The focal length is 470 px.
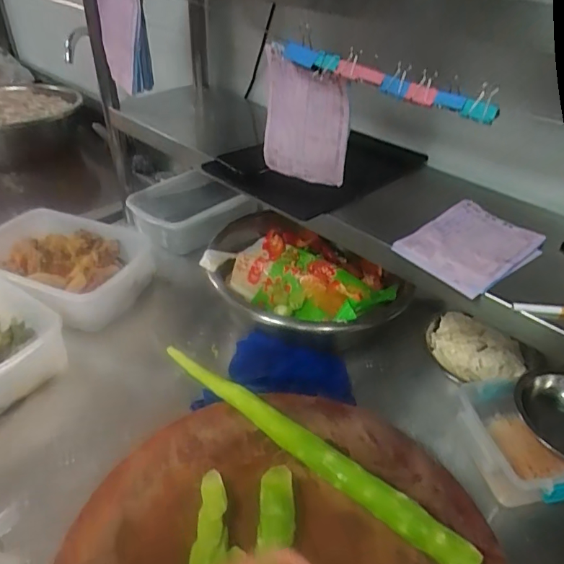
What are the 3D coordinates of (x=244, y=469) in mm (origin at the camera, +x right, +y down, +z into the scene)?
(-48, 239, 595)

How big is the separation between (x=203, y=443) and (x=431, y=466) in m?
0.297

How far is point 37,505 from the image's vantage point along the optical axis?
654 millimetres

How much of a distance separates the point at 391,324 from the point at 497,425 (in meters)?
0.241

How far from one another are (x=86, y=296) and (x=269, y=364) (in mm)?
346

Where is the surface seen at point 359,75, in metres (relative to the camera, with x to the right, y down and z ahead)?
(0.092, -0.244, 0.552)

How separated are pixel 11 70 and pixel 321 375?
178.8 cm

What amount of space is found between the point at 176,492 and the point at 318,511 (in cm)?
17.5

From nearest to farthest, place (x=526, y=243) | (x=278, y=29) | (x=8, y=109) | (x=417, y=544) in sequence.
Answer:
1. (x=417, y=544)
2. (x=526, y=243)
3. (x=278, y=29)
4. (x=8, y=109)

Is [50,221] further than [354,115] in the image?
Yes

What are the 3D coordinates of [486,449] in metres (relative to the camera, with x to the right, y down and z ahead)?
(0.288, 0.236, 0.657)

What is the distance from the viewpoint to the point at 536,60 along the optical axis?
27.54 inches

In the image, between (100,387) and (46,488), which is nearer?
(46,488)

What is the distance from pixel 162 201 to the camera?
1.151 metres

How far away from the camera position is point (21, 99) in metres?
1.561

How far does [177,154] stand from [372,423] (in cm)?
68.8

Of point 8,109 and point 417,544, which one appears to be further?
point 8,109

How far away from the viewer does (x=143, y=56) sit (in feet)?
2.630

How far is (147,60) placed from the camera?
2.650 ft

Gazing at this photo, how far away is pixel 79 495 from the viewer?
26.33 inches

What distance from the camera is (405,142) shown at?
85.5cm

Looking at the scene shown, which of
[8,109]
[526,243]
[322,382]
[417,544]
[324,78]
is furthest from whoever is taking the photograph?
[8,109]

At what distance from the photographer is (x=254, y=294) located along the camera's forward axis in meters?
0.865
